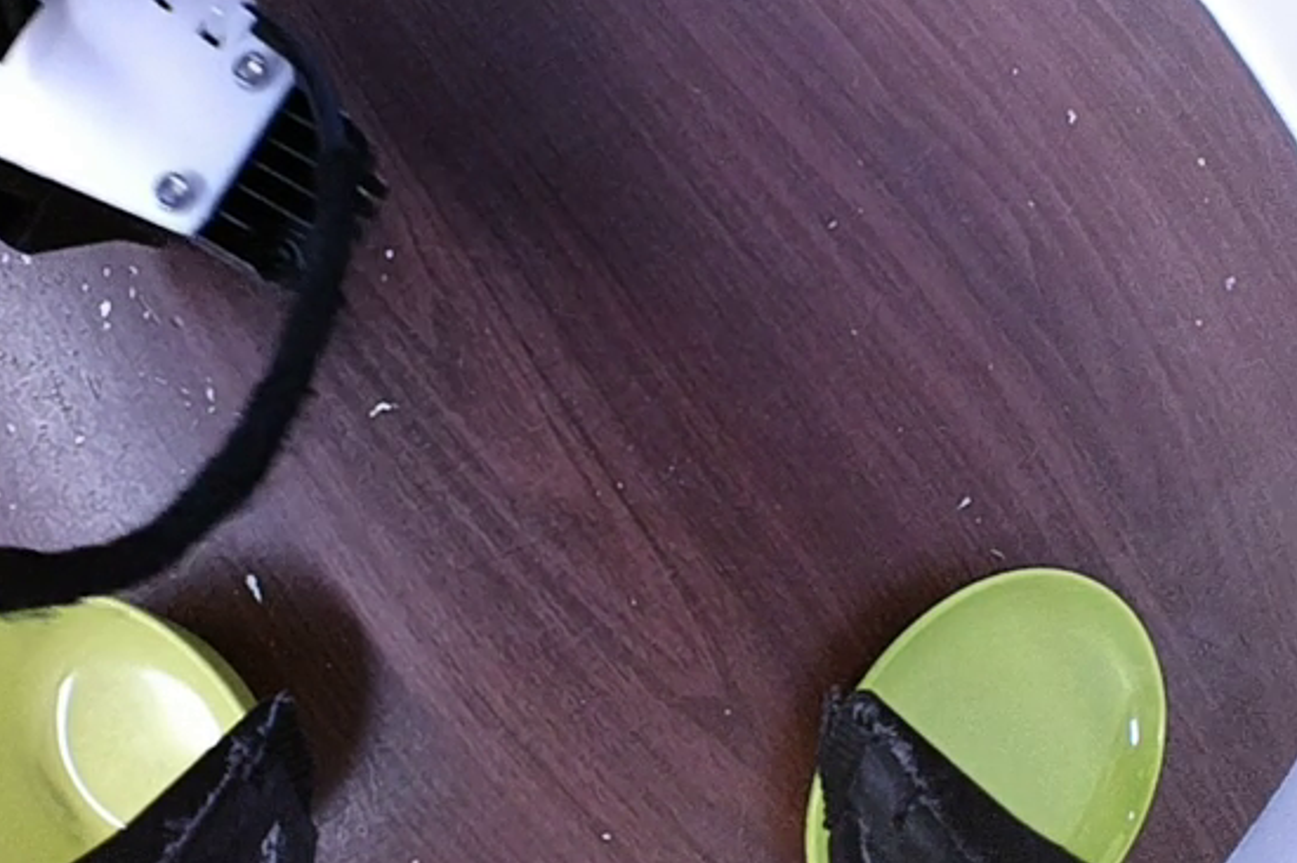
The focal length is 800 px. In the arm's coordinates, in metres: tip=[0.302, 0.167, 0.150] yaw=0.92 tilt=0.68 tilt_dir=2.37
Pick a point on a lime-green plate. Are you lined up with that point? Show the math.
Lime-green plate: pixel (1029, 675)
Where the gripper would land if it went straight down: (524, 622)
Error right in the picture: about 0.174 m
Error up in the picture: about -0.036 m
Picture right, in the arm's axes = (cos(yaw), sin(yaw)) = (cos(0.92), sin(0.92)) = (0.606, 0.796)
Picture up, in the arm's axes = (-sin(yaw), cos(yaw)) = (-0.796, 0.606)
Move = error right * picture right + error up * picture up = 0.174 * (0.606, 0.796) + (-0.036) * (-0.796, 0.606) = (0.134, 0.117) m
Target = tip + move = (0.302, 0.167) + (0.134, 0.117) = (0.436, 0.284) m
Length of the move = sqrt(0.134^2 + 0.117^2) = 0.178 m
Lined up (within 0.02 m)? 0.178 >= 0.02, so no
